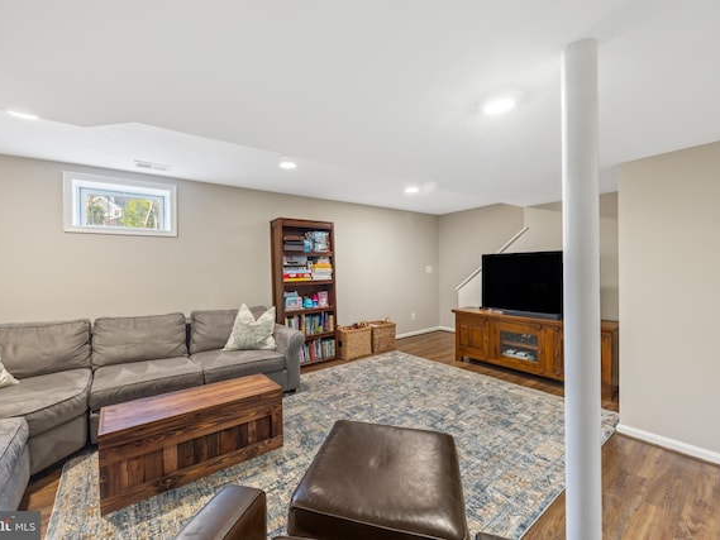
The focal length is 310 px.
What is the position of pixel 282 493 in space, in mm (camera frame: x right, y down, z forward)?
(-438, 1269, 1744)

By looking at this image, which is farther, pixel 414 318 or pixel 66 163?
pixel 414 318

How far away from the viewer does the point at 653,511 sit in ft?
5.37

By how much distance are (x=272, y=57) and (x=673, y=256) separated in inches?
110

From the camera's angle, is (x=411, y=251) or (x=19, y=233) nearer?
(x=19, y=233)

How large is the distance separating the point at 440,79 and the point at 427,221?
4666mm

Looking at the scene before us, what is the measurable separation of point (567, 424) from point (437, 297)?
5042 millimetres

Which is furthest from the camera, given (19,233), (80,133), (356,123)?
(19,233)

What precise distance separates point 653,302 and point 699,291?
0.24 m

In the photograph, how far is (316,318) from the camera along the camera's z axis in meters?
4.20

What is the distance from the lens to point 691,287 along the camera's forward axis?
6.90 feet

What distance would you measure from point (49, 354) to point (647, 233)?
4.68m

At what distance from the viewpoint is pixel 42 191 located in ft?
9.07

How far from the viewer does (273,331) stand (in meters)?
3.36

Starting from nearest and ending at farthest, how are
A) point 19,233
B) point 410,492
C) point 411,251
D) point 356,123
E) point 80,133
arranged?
1. point 410,492
2. point 356,123
3. point 80,133
4. point 19,233
5. point 411,251

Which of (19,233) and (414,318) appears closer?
(19,233)

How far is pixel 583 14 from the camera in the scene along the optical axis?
102cm

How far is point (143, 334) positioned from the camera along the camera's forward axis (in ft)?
9.42

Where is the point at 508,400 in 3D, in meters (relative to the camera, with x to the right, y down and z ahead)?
(1.40, 1.23, 2.93)

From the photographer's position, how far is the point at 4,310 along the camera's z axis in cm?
264

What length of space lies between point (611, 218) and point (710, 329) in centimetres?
181

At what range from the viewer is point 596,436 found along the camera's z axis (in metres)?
1.16

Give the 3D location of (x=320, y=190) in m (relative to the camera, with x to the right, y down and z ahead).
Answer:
(-0.51, -1.04, 4.01)
